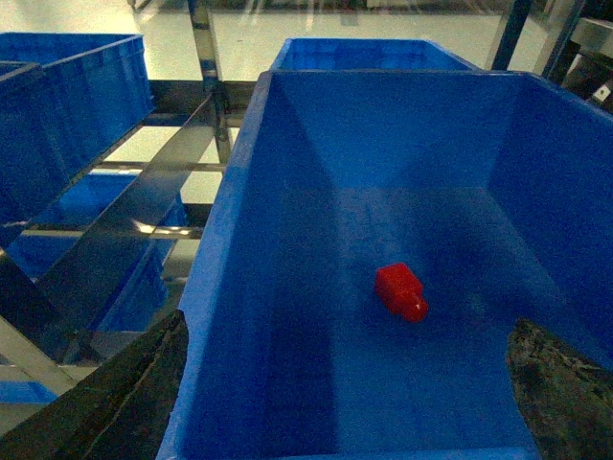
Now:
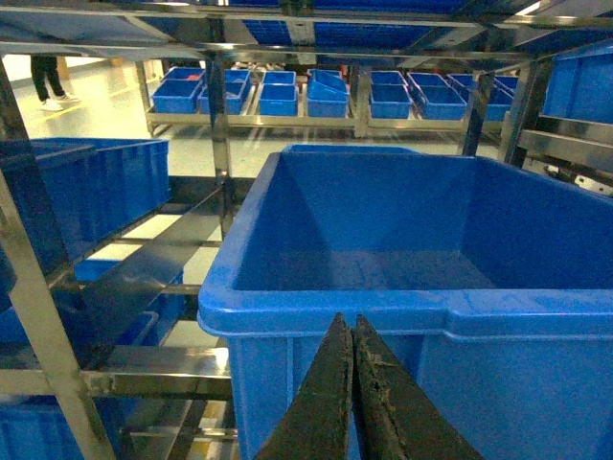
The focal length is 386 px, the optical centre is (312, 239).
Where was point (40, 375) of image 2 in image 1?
[15, 368]
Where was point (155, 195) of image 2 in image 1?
[135, 106]
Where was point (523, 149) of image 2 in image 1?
[576, 43]
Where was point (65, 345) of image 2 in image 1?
[32, 347]
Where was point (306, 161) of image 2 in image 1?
[306, 82]
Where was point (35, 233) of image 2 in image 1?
out of view
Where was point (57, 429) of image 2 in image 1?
hidden
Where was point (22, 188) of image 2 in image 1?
out of view
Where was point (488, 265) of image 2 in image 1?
[517, 214]
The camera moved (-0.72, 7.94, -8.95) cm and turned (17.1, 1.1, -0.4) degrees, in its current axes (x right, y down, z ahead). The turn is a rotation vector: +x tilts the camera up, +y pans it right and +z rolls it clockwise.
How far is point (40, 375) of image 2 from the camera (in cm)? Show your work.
In image 1: (15, 368)
Lens distortion: small
Without the rotation = (15, 368) rotated by (-17.1, -1.1, 0.4) degrees = (-50, 516)
Parallax in y = 516 - 375 = 141 px
Pixels from centre = 516 - 239 = 277 px
Depth = (focal length · move down - pixels from centre · move ahead) / parallax = (386 · 7.94 - 277 · (-8.95)) / 141 = (3064.84 - (-2479.15)) / 141 = 5543.99 / 141 = 39.3 cm
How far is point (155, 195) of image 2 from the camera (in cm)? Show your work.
In image 1: (135, 106)
Lens distortion: small
Without the rotation = (135, 106) rotated by (-17.1, -1.1, 0.4) degrees = (136, 224)
Parallax in y = 224 - 195 = 29 px
Pixels from centre = 224 - 239 = -15 px
Depth = (focal length · move down - pixels from centre · move ahead) / parallax = (386 · 7.94 - (-15) · (-8.95)) / 29 = (3064.84 - 134.25) / 29 = 2930.59 / 29 = 101.1 cm
